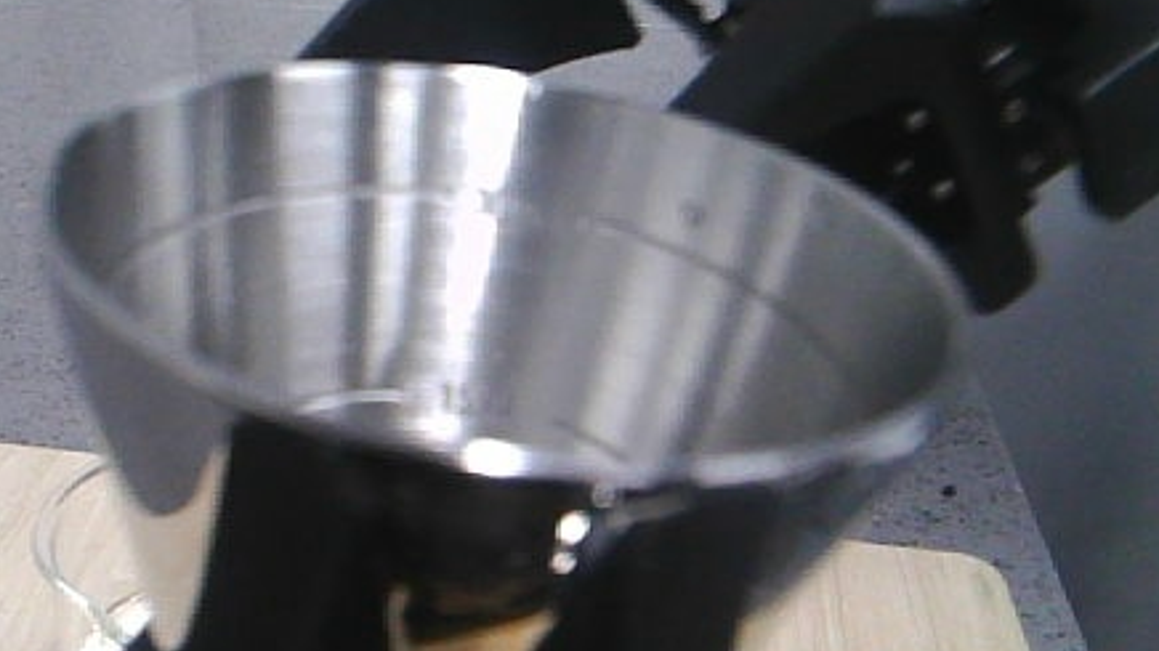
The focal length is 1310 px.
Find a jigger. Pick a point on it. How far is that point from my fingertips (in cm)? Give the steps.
Where the fingertips would meet: pixel (401, 616), depth ≈ 11.6 cm
Jigger: pixel (461, 357), depth ≈ 9.2 cm
Forward = object depth − fingertip depth = 9.2 − 11.6 = -2.4 cm
Right of the fingertips ≈ 0.4 cm
Down from the fingertips ≈ -2.5 cm
Distance = √(forward² + right² + down²) = √((-2.4)² + 0.4² + (-2.5)²) = 3.5 cm
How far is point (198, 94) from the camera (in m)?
0.079
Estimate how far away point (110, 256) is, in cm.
7.2
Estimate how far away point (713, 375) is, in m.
0.083
